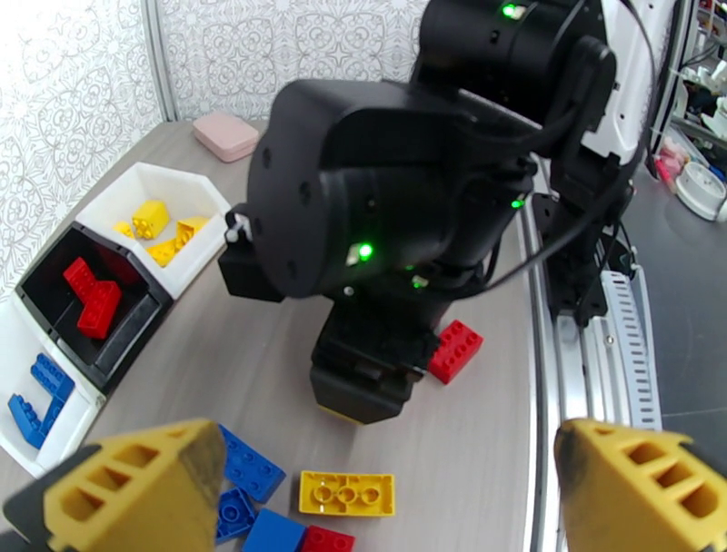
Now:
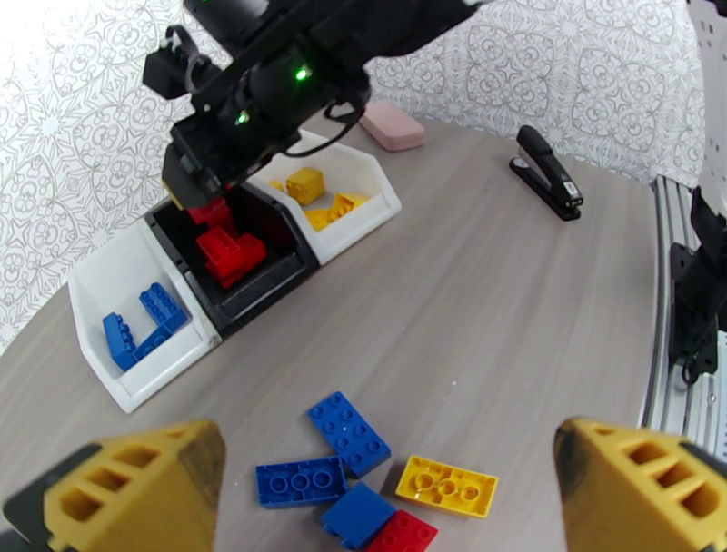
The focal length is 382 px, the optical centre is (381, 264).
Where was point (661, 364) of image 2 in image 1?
[542, 320]
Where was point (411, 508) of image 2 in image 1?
[320, 522]
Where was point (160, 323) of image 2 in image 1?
[53, 394]
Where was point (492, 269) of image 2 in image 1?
hidden
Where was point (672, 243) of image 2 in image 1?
[534, 195]
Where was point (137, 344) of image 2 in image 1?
[41, 420]
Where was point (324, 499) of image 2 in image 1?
[240, 531]
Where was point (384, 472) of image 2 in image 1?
[286, 493]
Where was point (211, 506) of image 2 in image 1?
on the gripper
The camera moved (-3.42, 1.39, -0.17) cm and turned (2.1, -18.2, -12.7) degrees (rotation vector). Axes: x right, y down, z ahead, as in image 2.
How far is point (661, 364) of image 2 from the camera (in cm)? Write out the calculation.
Match in image 1: (542, 320)
Lens distortion: too large to triangulate
Depth by eye: about 28.1 cm
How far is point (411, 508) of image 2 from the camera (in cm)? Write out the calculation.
Match in image 1: (320, 522)
Lens distortion: too large to triangulate
Depth by eye: about 22.3 cm
